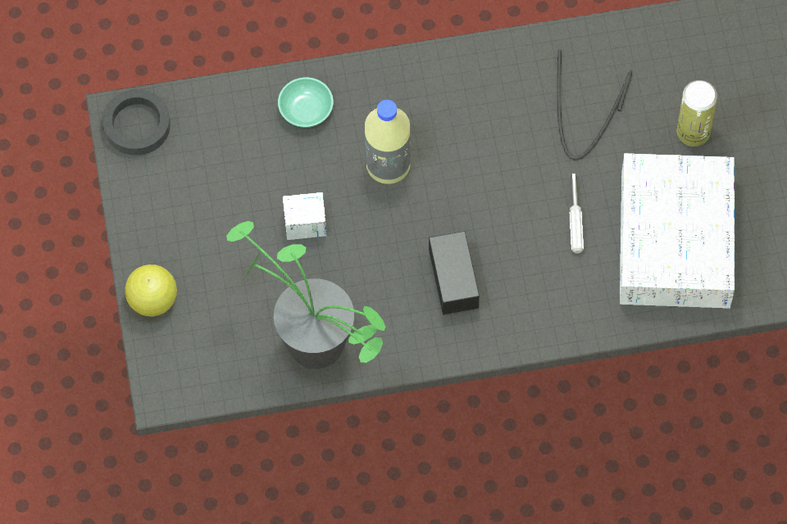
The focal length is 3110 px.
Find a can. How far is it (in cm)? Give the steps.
Location: (697, 113)
Endpoints: (680, 110), (713, 116)
Apparent span = √((713 − 680)² + (116 − 110)²) = 34 px
Physical span ≈ 5.2 cm
Depth = focal length × physical span ÷ apparent span = 3110 × 5.2 ÷ 34 = 475.6 cm
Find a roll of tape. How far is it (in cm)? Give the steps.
Location: (128, 101)
Endpoints: (103, 127), (169, 116)
Apparent span = √((169 − 103)² + (127 − 116)²) = 67 px
Physical span ≈ 10.4 cm
Depth = focal length × physical span ÷ apparent span = 3110 × 10.4 ÷ 67 = 482.7 cm
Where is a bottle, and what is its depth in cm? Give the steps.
Location: (387, 143)
Endpoints: (366, 142), (409, 141)
Apparent span = √((409 − 366)² + (142 − 141)²) = 43 px
Physical span ≈ 6.7 cm
Depth = focal length × physical span ÷ apparent span = 3110 × 6.7 ÷ 43 = 484.6 cm
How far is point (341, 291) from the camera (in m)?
4.68
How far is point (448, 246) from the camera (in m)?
4.78
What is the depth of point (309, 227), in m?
4.80
